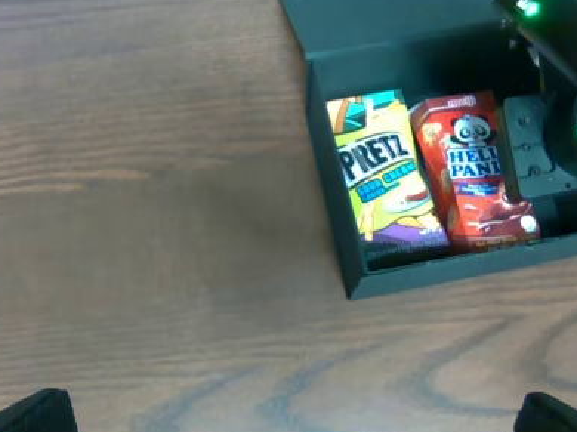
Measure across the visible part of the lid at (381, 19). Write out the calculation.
Physical size ≈ 17.0 cm
Opposite edges: (290, 19), (497, 19)
Size in pixels = 497 - 290 = 207 px
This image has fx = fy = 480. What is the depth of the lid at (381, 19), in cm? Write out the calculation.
Depth = focal length · physical size / size in pixels = 480 · 17.0 / 207 = 39.4 cm
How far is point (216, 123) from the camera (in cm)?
44.6
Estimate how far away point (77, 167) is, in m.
0.434
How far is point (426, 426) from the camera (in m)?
0.366
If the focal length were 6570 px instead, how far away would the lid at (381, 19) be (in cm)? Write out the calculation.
Depth = focal length · physical size / size in pixels = 6570 · 17.0 / 207 = 539.6 cm
